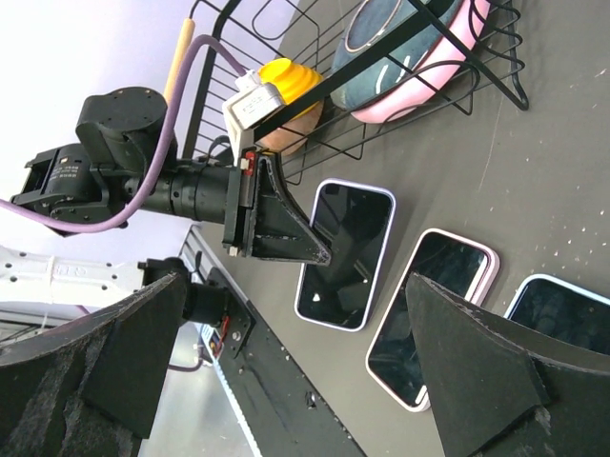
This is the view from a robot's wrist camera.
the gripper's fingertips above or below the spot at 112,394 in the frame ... above
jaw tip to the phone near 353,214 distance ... 0.226 m
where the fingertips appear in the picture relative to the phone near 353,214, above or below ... below
